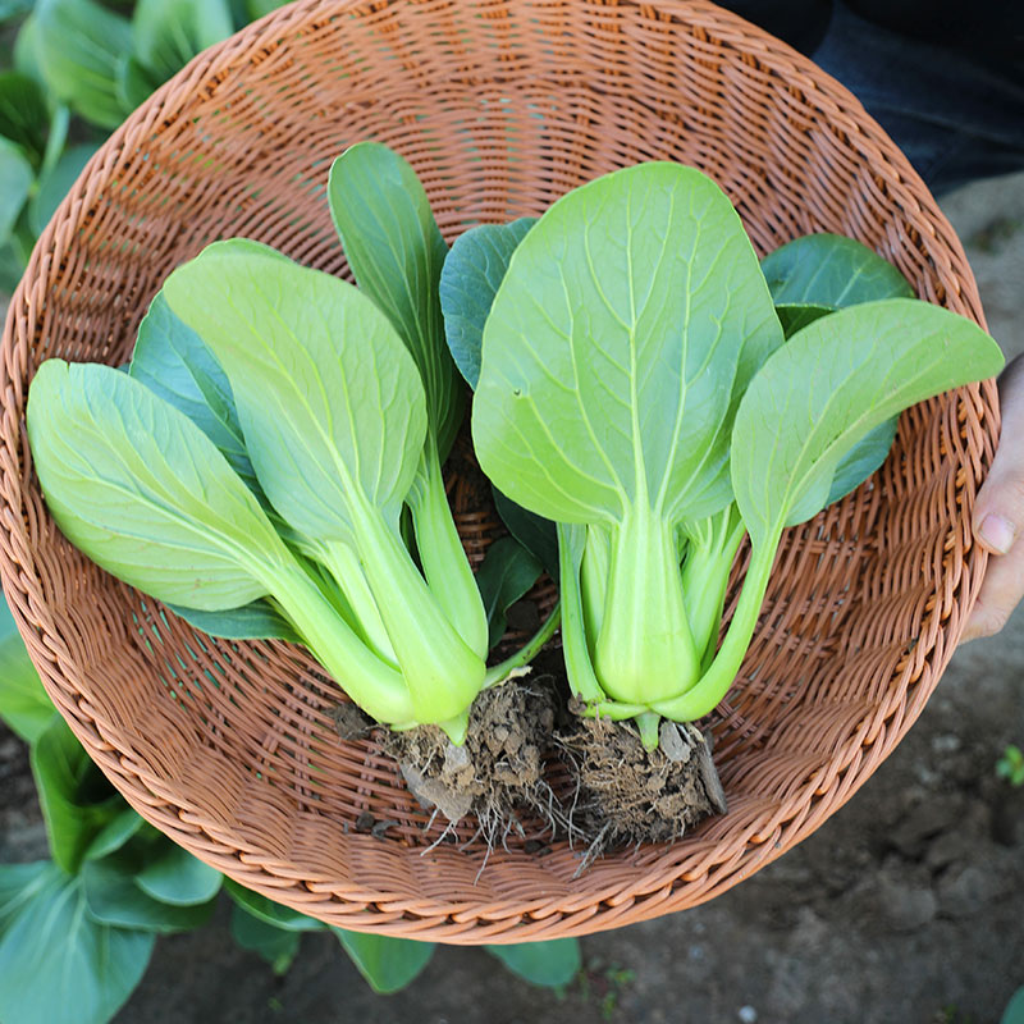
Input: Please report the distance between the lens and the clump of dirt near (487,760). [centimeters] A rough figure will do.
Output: In camera coordinates, the clump of dirt near (487,760) has a depth of 53cm.
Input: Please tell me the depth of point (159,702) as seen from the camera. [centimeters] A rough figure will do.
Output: Point (159,702) is at a depth of 54cm.
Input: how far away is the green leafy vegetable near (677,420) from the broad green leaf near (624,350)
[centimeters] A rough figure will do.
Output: distance from the broad green leaf near (624,350) to the green leafy vegetable near (677,420) is roughly 4cm
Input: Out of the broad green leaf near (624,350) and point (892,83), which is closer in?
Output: Weighing the broad green leaf near (624,350) against point (892,83) for camera distance, the nearer is the broad green leaf near (624,350).
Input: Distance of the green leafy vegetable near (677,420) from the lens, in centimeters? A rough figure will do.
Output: The depth of the green leafy vegetable near (677,420) is 49cm.
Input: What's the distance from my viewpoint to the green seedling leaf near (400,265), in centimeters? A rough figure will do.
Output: The distance between the lens and the green seedling leaf near (400,265) is 52cm.
